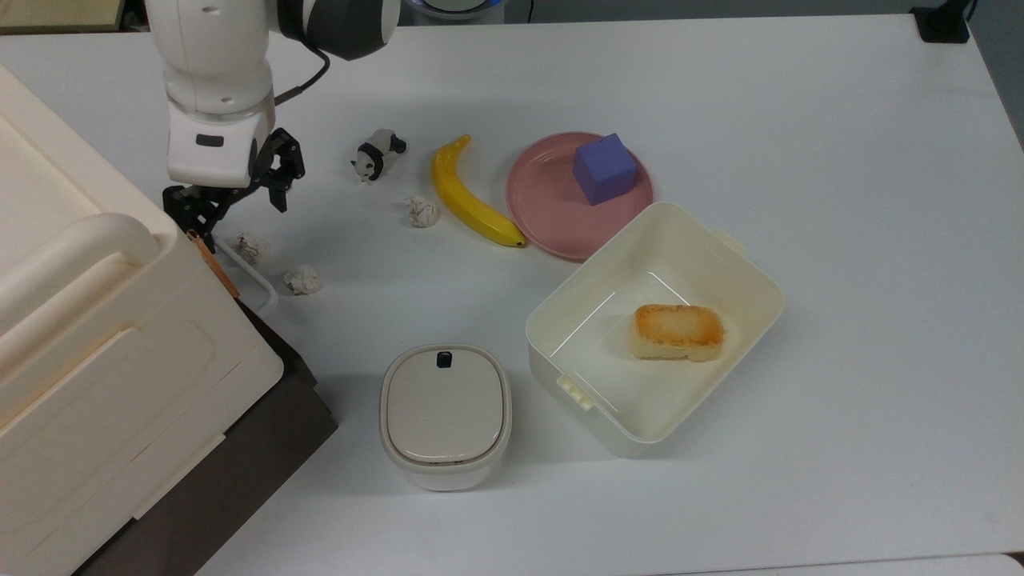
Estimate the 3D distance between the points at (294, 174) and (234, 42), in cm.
25.0
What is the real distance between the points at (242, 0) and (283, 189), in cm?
28.4
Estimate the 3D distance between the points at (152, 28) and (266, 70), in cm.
9.4
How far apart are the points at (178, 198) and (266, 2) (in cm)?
20.9
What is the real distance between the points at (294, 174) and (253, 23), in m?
0.25
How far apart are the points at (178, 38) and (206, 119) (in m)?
0.08
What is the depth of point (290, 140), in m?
0.74
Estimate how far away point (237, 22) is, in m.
0.53
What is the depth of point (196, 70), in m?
0.55
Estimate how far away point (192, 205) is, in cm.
69.1
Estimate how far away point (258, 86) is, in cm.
59.4
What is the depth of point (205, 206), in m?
0.72
